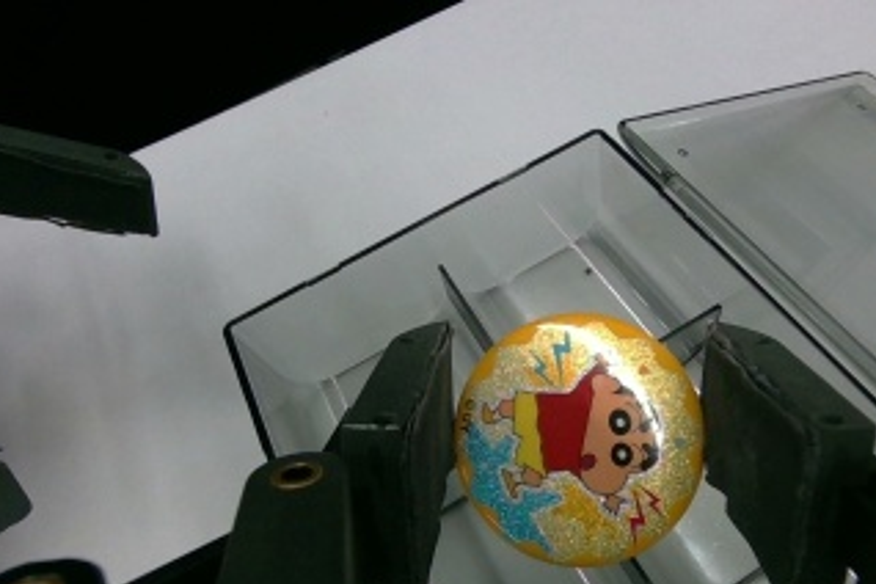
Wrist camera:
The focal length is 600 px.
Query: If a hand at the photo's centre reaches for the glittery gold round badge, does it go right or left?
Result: right
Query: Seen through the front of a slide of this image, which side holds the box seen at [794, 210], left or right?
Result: right
